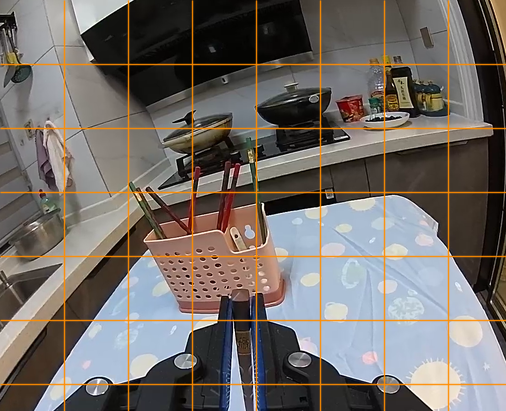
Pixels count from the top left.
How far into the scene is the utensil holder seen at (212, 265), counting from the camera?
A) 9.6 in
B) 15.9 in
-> B
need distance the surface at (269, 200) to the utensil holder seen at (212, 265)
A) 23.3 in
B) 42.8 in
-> A
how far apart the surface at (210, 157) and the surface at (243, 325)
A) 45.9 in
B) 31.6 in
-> A
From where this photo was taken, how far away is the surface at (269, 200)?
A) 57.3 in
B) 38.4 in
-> B
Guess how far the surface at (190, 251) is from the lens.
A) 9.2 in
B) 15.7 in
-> B
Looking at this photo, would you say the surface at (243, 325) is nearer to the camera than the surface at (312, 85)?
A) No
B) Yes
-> B
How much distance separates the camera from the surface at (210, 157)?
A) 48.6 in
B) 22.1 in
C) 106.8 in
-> A
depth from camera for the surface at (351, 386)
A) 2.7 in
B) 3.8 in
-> A
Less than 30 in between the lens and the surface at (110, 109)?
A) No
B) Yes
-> A
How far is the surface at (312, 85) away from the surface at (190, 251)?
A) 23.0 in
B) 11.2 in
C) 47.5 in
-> C
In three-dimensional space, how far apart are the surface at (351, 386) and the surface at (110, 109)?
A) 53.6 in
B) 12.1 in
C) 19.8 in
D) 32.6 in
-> A
